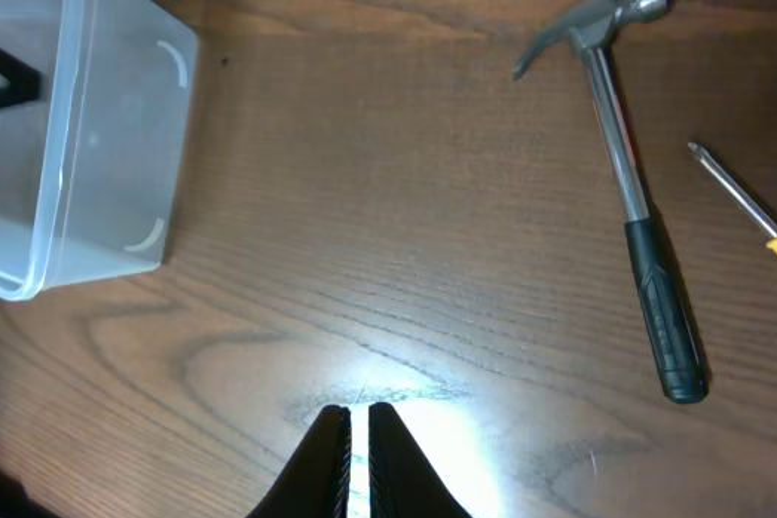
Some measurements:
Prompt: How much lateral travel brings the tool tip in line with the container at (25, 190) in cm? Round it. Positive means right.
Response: -26

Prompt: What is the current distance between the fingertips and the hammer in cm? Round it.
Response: 21

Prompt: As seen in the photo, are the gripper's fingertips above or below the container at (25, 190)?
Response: below

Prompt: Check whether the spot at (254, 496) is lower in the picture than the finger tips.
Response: yes

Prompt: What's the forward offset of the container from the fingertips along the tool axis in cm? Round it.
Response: 30

